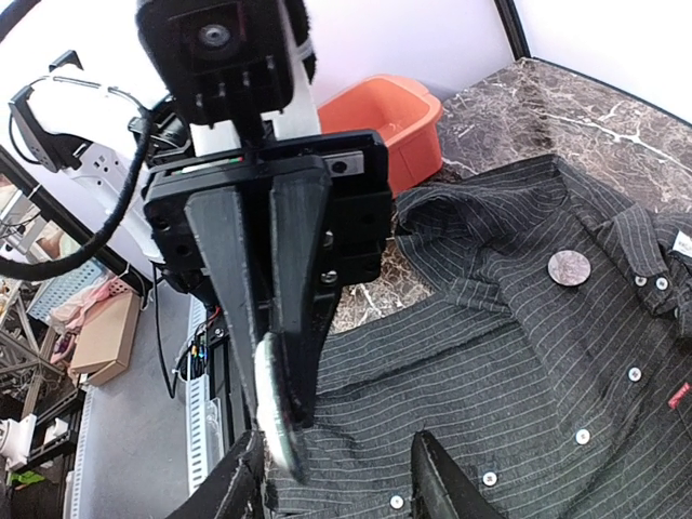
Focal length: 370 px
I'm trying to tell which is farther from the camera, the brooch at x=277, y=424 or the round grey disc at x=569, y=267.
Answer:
round grey disc
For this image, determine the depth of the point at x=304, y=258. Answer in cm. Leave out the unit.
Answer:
11.1
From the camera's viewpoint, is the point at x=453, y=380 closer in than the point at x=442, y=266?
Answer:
Yes.
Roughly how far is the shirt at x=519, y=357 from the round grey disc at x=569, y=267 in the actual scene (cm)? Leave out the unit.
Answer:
10.0
